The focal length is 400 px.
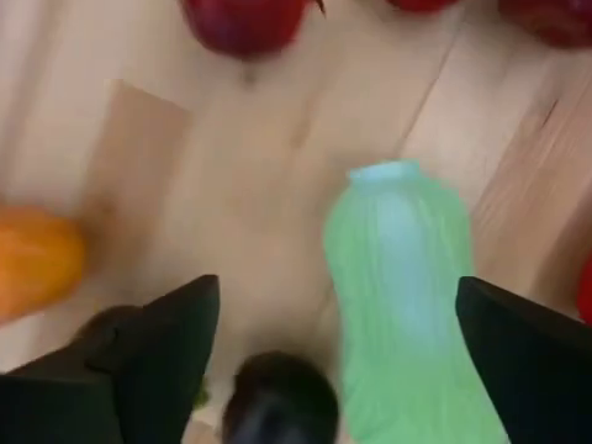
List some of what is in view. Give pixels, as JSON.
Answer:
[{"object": "ribbed pale green fruit", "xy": [401, 296]}]

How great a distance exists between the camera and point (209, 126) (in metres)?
0.174

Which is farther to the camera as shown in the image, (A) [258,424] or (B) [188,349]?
(A) [258,424]

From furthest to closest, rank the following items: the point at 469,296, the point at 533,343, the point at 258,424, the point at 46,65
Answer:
the point at 46,65
the point at 258,424
the point at 469,296
the point at 533,343

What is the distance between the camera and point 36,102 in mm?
174

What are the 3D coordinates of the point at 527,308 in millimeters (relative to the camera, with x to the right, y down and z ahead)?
(49, 18, 84)

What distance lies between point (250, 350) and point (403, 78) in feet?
0.472

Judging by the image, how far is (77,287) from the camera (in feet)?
0.632

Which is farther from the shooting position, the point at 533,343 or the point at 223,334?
the point at 223,334

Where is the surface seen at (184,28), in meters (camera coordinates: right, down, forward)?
(-0.046, -0.079, 0.166)

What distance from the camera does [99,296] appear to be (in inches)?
7.63

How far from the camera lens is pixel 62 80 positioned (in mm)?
172

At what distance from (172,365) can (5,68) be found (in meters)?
0.165

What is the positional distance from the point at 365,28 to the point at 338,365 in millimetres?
154

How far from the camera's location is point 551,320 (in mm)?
78

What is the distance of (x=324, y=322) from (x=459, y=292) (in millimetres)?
97

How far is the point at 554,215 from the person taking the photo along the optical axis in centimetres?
17.8

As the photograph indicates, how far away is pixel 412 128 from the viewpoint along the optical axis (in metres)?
0.172
